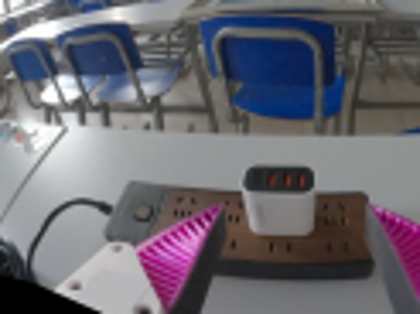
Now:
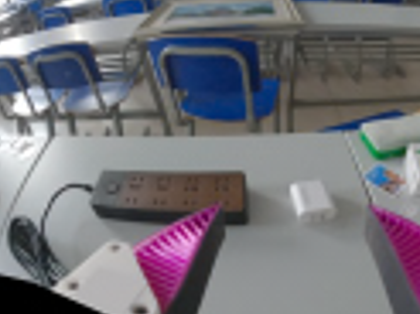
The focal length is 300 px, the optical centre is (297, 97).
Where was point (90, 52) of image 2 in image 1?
[130, 34]
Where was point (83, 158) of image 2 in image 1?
[110, 155]
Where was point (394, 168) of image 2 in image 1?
out of view
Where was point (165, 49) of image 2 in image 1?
[222, 30]
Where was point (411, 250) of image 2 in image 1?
on the gripper
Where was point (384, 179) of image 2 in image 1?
out of view
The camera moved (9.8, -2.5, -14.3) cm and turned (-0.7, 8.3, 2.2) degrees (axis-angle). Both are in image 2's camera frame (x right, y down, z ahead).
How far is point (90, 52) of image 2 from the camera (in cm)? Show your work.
Same point in image 1: (130, 34)
Lens distortion: too large to triangulate
Estimated depth ≈ 89.9 cm
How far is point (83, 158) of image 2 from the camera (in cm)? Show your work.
Same point in image 1: (110, 155)
Lens distortion: too large to triangulate
Estimated depth ≈ 42.5 cm
